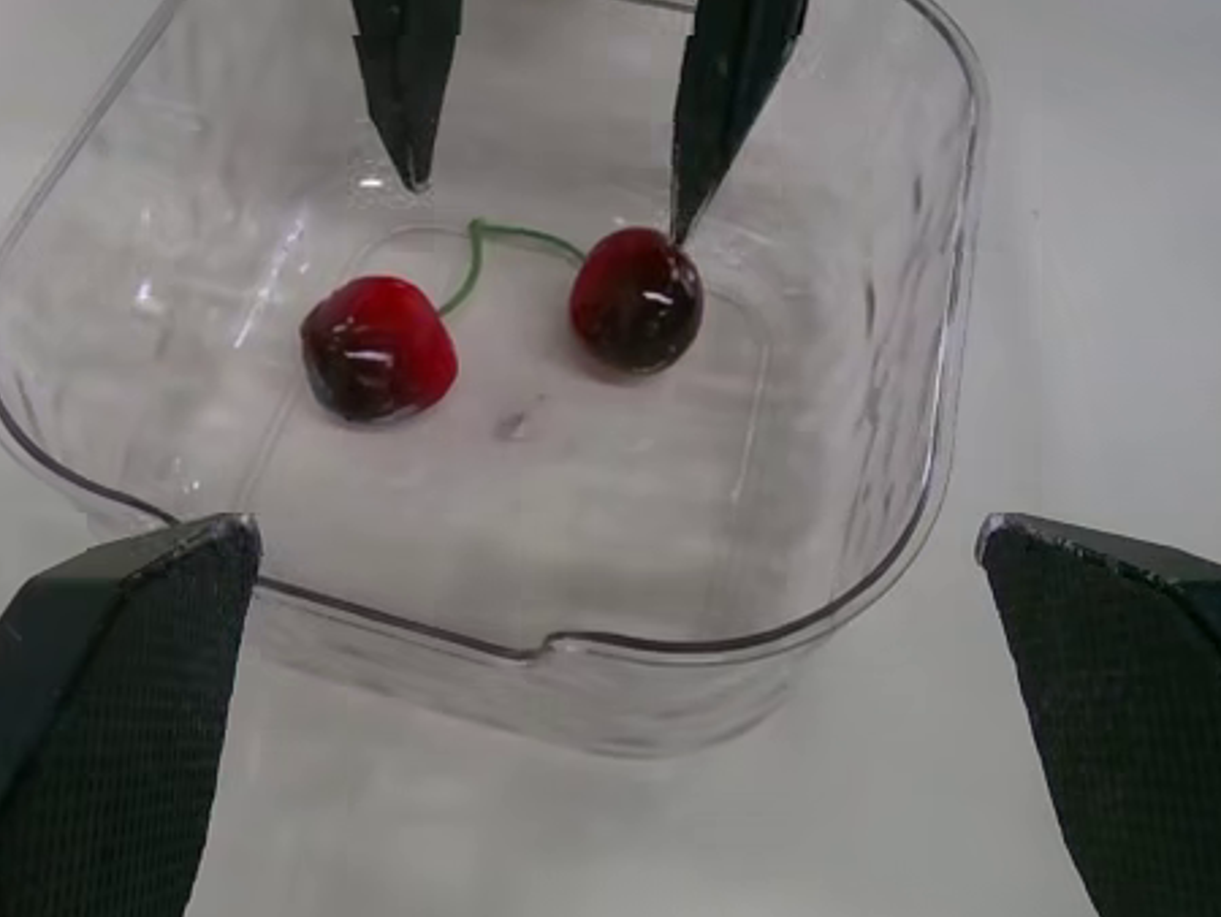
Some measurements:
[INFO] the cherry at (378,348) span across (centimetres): 3.2
